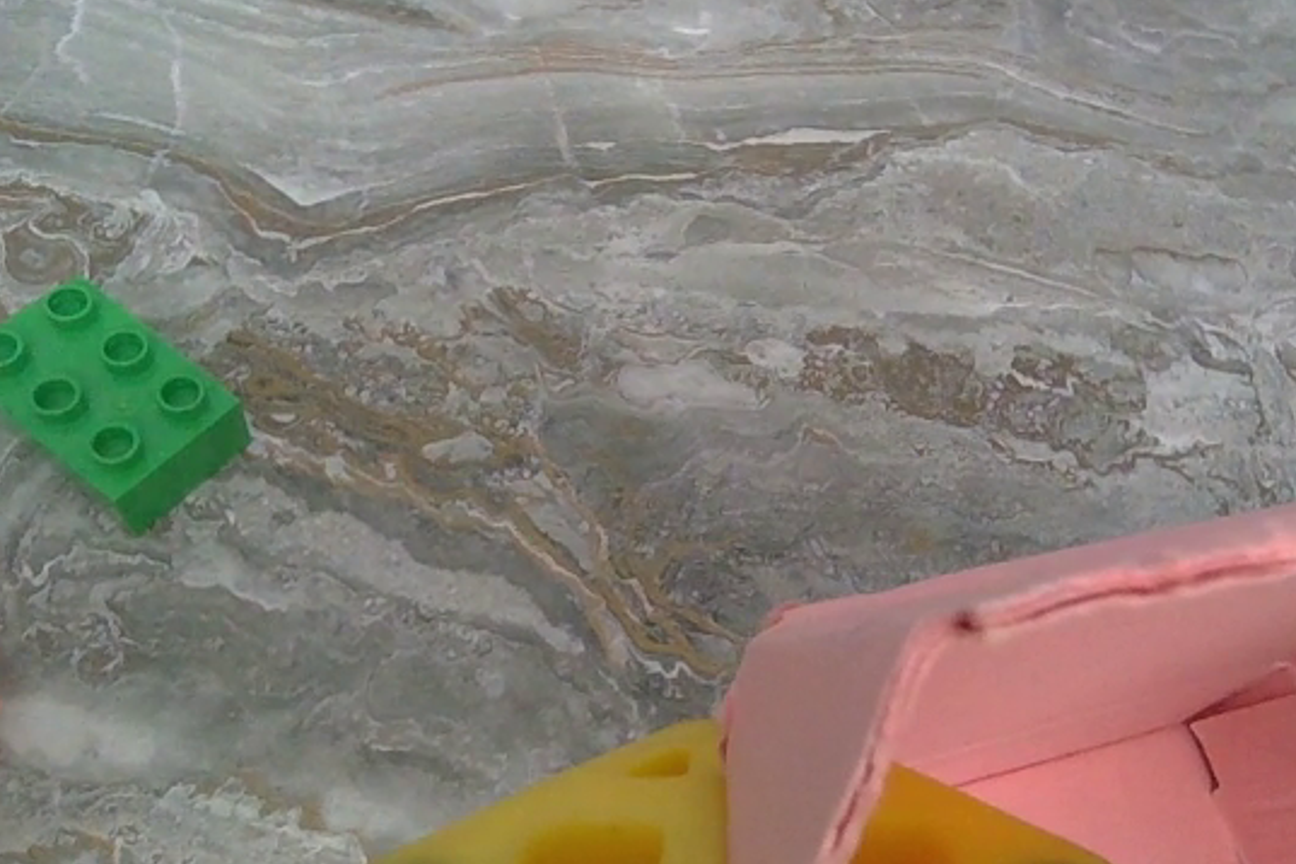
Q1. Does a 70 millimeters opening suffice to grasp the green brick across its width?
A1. yes

